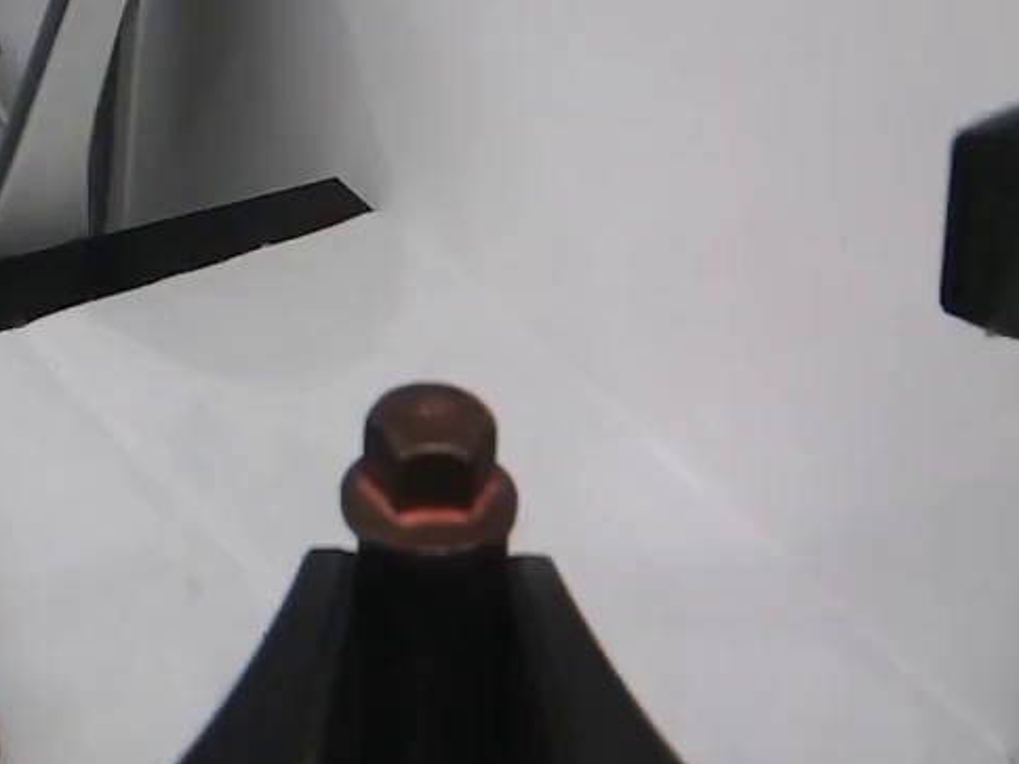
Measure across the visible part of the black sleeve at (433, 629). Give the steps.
Physical size ≈ 1.5 cm
Edge pixels: (358, 629), (508, 629)
Apparent size = 508 − 358 = 150 px
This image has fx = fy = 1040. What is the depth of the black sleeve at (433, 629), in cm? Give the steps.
Distance = focal length × physical size / apparent size = 1040 × 1.5 / 150 = 10.4 cm
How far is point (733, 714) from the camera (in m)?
0.481
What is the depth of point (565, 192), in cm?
61.6
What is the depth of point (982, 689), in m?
0.525
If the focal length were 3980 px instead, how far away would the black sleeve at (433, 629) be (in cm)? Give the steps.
Distance = focal length × physical size / apparent size = 3980 × 1.5 / 150 = 39.8 cm
